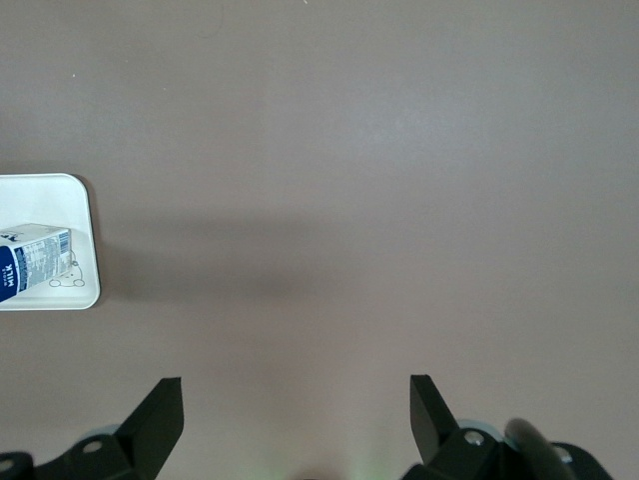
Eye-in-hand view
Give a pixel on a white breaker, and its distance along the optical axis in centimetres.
I can't find the white breaker in this picture.
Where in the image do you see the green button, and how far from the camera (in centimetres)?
I can't tell, because I don't see any green button.
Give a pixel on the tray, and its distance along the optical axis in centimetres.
50,195, 60.0 centimetres
